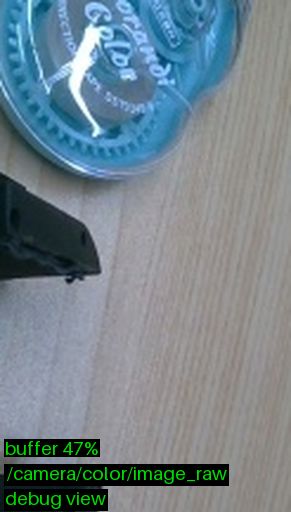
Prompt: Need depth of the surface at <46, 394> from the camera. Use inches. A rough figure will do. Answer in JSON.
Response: {"value_in": 4}

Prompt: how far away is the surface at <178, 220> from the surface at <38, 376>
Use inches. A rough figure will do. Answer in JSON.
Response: {"value_in": 2}

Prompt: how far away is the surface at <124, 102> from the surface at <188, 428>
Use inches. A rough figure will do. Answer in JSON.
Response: {"value_in": 3}

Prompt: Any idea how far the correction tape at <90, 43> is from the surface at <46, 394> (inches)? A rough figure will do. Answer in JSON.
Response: {"value_in": 3}

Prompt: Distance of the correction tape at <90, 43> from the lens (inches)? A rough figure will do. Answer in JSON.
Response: {"value_in": 5}

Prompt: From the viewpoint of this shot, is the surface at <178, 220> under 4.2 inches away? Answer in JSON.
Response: {"value": false}

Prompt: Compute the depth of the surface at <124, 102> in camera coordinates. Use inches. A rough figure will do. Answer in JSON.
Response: {"value_in": 5}

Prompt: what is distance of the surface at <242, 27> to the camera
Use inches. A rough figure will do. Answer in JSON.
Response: {"value_in": 6}

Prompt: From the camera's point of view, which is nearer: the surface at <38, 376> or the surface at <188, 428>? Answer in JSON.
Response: {"value": "surface at <38, 376>"}

